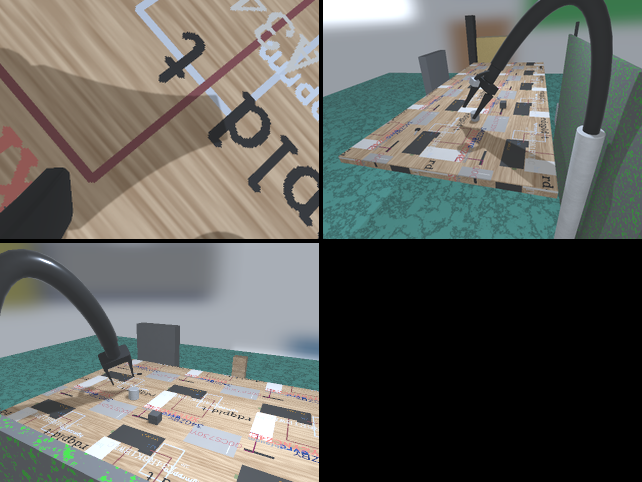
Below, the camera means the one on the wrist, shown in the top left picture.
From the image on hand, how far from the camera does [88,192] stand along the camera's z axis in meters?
0.176

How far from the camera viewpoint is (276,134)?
19.5cm

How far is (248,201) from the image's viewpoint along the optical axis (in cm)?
18.6

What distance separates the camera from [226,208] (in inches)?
7.23

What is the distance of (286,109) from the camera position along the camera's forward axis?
198 millimetres

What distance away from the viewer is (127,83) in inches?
7.42

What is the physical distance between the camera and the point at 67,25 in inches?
7.47
